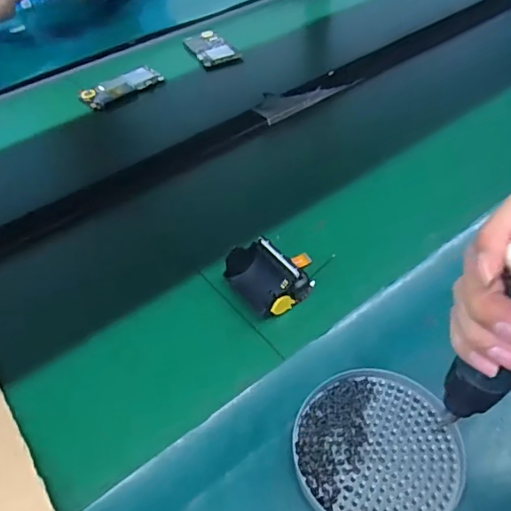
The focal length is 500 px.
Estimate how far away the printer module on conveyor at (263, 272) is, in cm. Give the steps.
Edge pixels: (234, 247), (293, 307)
Physical size ≈ 7.9 cm
Apparent size = √((293 − 234)² + (307 − 247)²) = 84 px
Depth = focal length × physical size ÷ apparent size = 500 × 7.9 ÷ 84 = 47.0 cm
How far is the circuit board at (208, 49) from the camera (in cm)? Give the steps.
Edge pixels: (183, 41), (240, 59)
Physical size ≈ 10.1 cm
Apparent size = √((240 − 183)² + (59 − 41)²) = 60 px
Depth = focal length × physical size ÷ apparent size = 500 × 10.1 ÷ 60 = 84.2 cm
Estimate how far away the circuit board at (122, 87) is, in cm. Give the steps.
Edge pixels: (84, 103), (158, 72)
Physical size ≈ 12.2 cm
Apparent size = √((158 − 84)² + (103 − 72)²) = 80 px
Depth = focal length × physical size ÷ apparent size = 500 × 12.2 ÷ 80 = 76.2 cm
